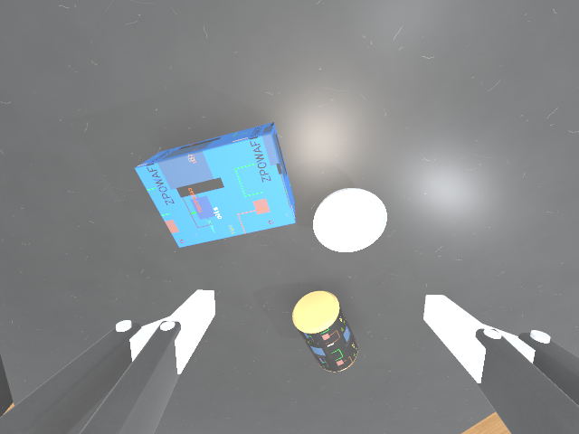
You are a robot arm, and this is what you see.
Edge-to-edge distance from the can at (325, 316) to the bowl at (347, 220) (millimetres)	94 millimeters
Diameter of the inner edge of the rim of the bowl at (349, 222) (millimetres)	85 millimeters
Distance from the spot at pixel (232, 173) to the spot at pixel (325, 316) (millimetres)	240 millimeters
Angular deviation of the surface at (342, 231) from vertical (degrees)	38 deg
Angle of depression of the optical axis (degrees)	60 deg
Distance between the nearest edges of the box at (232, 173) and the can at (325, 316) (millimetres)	161 millimeters
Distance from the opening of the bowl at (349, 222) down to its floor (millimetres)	37 millimeters
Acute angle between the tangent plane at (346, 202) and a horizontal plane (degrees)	0 deg
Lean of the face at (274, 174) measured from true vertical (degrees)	90 deg
